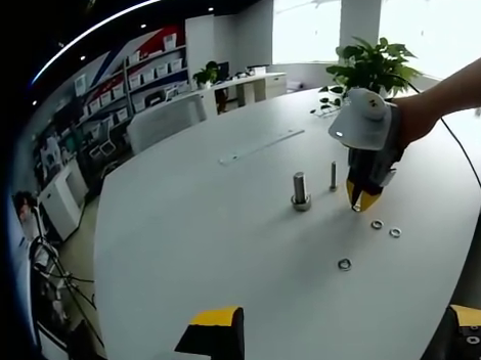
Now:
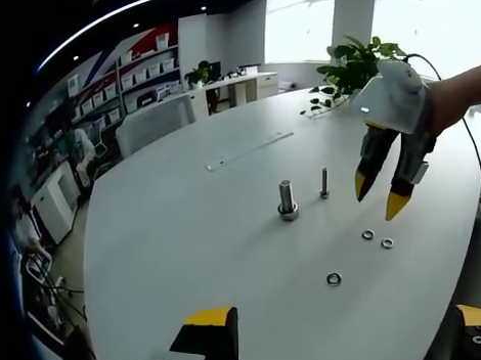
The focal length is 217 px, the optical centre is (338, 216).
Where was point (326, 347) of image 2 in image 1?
[337, 328]
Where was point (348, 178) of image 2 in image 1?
hidden
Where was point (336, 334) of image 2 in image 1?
[346, 316]
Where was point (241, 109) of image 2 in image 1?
[250, 109]
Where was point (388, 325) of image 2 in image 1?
[396, 308]
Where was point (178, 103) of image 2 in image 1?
[188, 102]
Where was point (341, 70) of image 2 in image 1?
[349, 70]
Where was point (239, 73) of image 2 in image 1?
[248, 73]
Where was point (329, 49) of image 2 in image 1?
[337, 50]
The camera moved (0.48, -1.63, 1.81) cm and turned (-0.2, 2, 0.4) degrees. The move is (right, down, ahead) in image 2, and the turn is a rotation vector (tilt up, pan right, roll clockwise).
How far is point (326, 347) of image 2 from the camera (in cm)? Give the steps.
Same point in image 1: (337, 328)
Lens distortion: too large to triangulate
Estimated depth ≈ 20.7 cm
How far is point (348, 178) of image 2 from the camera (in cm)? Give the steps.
Same point in image 1: hidden, so can't triangulate
Estimated depth ≈ 45.4 cm
